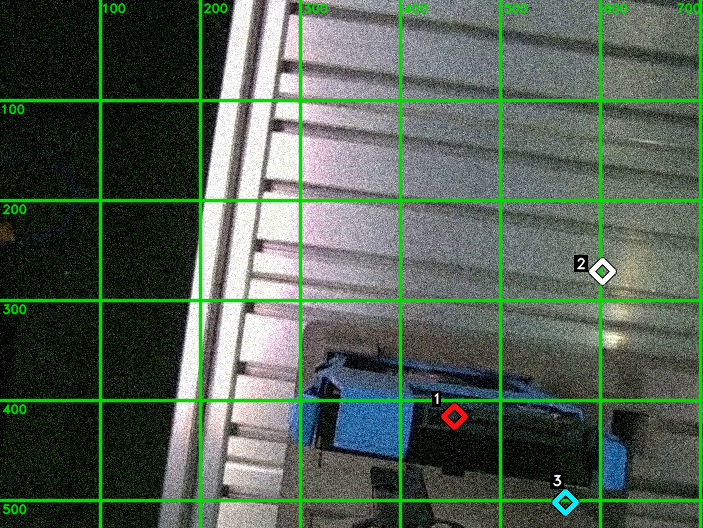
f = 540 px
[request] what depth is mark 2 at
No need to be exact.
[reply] Somewhere near 344 mm.
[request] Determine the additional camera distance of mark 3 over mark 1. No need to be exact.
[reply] Estimated 140 mm.
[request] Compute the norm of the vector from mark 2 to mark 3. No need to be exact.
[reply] It's about 149 mm.
